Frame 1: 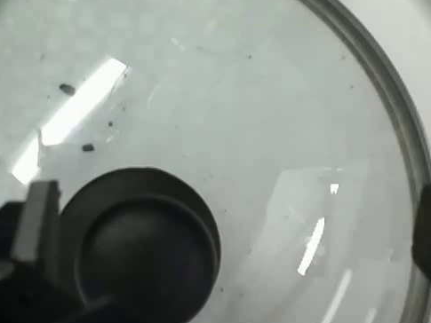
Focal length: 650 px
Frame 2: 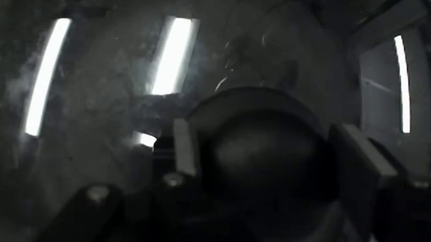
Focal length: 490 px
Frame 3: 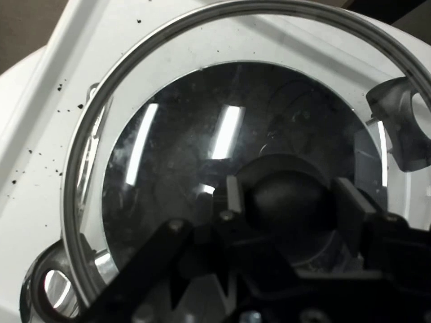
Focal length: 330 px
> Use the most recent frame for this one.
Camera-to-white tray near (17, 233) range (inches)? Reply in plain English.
That's 16.1 inches.
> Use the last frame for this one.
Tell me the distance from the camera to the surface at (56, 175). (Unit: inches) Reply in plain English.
Its depth is about 15.9 inches.
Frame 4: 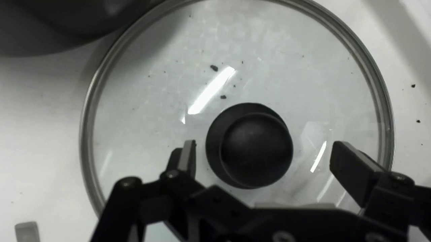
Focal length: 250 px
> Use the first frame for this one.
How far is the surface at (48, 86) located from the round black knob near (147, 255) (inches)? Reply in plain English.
I'd say 3.6 inches.
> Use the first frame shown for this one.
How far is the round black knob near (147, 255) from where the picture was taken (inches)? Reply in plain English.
8.2 inches.
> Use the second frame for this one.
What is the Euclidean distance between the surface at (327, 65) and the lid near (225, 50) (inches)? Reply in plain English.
Roughly 1.8 inches in a straight line.
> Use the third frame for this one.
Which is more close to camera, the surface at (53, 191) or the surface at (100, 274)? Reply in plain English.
The surface at (100, 274) is the nearer one.
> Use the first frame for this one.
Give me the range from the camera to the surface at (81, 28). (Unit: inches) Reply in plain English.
Estimated at 10.3 inches.
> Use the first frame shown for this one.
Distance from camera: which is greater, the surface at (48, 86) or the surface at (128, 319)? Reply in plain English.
The surface at (48, 86) lies farther out.
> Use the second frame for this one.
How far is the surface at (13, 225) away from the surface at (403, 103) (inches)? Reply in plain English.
That's roughly 7.0 inches.
